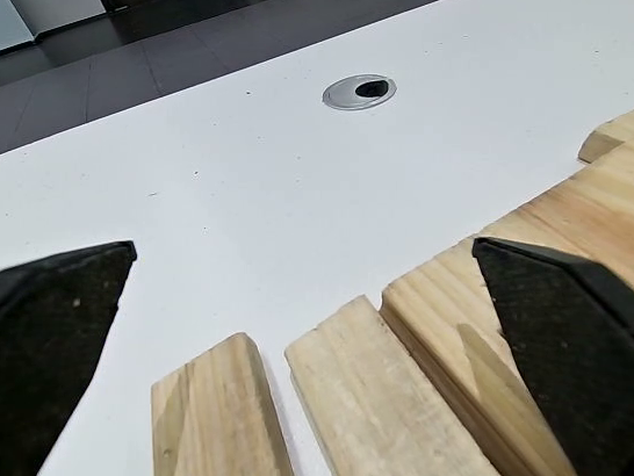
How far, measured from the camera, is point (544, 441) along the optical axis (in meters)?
0.089

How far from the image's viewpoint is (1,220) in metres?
0.283

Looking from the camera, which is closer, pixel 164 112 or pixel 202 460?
pixel 202 460

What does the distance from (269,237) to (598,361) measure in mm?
171

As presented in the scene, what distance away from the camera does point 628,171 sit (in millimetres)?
155

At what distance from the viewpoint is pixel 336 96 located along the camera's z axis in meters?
0.329

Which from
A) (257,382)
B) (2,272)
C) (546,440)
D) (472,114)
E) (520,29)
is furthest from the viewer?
(520,29)

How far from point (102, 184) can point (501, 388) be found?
31.3cm

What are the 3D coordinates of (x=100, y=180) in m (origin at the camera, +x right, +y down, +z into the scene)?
(-0.180, -0.048, 0.299)

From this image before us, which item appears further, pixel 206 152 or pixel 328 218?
pixel 206 152

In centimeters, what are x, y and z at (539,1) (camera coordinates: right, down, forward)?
(25.9, -27.5, 40.3)

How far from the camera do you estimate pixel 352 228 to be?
0.202 m

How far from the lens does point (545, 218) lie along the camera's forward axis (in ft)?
0.473

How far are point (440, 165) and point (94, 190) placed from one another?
0.266 meters

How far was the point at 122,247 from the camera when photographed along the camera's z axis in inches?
3.70

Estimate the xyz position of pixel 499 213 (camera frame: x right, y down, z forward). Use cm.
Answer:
(9.9, -1.4, 18.7)

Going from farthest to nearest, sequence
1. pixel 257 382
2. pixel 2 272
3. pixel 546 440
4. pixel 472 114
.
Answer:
1. pixel 472 114
2. pixel 257 382
3. pixel 546 440
4. pixel 2 272

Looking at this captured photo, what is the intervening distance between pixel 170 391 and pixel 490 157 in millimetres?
218

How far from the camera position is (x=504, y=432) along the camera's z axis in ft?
0.306

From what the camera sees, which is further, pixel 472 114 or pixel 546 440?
pixel 472 114

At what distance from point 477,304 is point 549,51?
1.038 ft

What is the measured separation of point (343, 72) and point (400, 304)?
0.307 m

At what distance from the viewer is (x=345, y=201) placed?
0.219 metres
